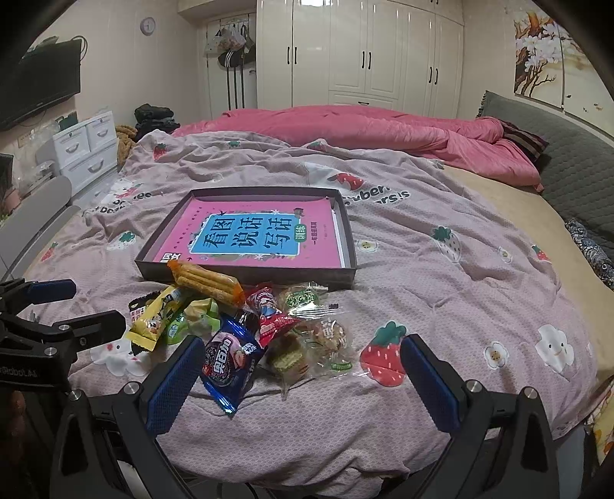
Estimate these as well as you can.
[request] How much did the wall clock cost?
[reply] Can't tell from the photo.
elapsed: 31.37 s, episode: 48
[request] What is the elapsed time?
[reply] 31.37 s
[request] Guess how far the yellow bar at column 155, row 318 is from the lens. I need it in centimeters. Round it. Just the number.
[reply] 20
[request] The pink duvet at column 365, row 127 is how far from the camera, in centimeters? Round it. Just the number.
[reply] 74
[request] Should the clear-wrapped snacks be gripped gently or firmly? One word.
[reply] Gently
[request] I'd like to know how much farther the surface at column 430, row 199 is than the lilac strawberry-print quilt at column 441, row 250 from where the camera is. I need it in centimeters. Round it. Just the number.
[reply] 10
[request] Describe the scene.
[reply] A bedroom is seen from above a bed, with black gripper jaws in the foreground. Several packaged snacks lie on a strawberry-patterned cover beside a shallow box with a pink panel and Chinese writing. White wardrobes, a small drawer unit and a wall-mounted screen are in the background.
